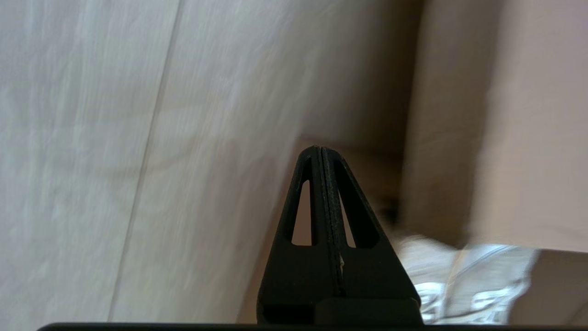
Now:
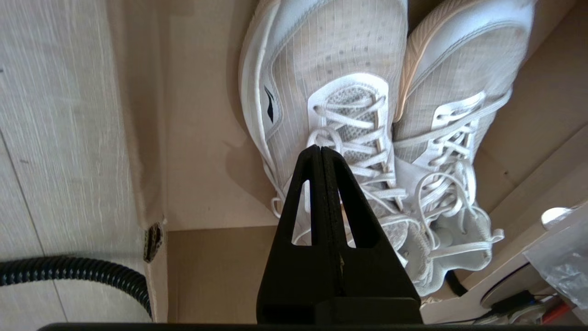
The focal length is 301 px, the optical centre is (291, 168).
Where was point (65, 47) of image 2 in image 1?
[172, 291]
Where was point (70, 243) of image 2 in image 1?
out of view
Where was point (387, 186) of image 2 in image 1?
out of view
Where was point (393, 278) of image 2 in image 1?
on the gripper
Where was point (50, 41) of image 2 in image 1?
[163, 289]
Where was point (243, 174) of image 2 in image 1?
out of view
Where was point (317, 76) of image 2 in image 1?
out of view
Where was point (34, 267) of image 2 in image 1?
out of view
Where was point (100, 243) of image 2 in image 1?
out of view
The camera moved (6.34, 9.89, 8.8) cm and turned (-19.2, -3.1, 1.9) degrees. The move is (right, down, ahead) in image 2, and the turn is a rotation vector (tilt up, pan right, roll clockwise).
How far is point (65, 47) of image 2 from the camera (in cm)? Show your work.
In image 1: (172, 291)
Lens distortion: small
Corrected for the turn = (172, 291) rotated by (19.2, 3.1, -1.9) degrees = (201, 186)
Disparity in y = 186 - 47 = 139 px
Pixels from centre = 186 - 168 = 18 px
Depth = (focal length × move down - pixels from centre × move ahead) / disparity = (301 × 9.89 - 18 × 8.8) / 139 = (2976.89 - 158.4) / 139 = 2818.49 / 139 = 20.3 cm
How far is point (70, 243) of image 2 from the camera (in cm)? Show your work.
In image 1: out of view, so can't triangulate
Depth ≈ 30.9 cm
